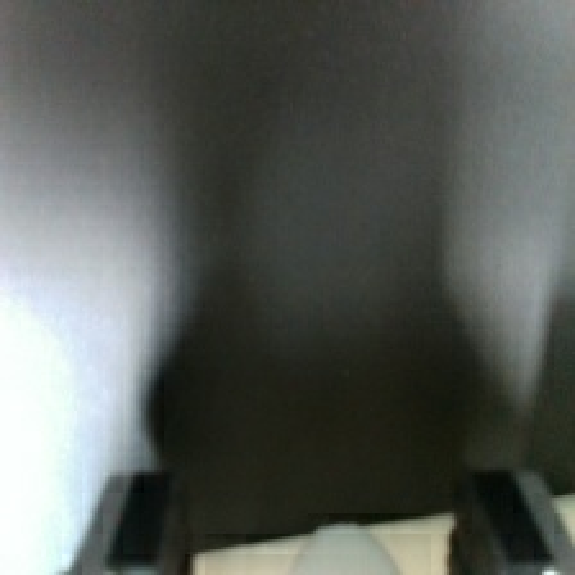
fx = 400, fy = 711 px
What distance separates pixel (73, 196) from the camera? Roughly is fine.
7 cm.

Checking: how far is pixel (209, 311) from my camera right now? Roughly is fine.
8 cm.

quick q: pixel (458, 376) under 10 cm from the cam? Answer yes or no.
Yes.

Camera-to-pixel (250, 60) range? Roughly is fine.
6 cm.

Pixel (391, 311) — depth? Roughly is fine.
8 cm.

depth of pixel (68, 34)
Roughly is fine.
6 cm.

In this photo, does pixel (396, 347) lie less than 3.8 cm from the point the shot was taken from? Answer yes or no.
No.

Distance of pixel (250, 60) relative to pixel (396, 347)? Roughly is fine.
4 cm.

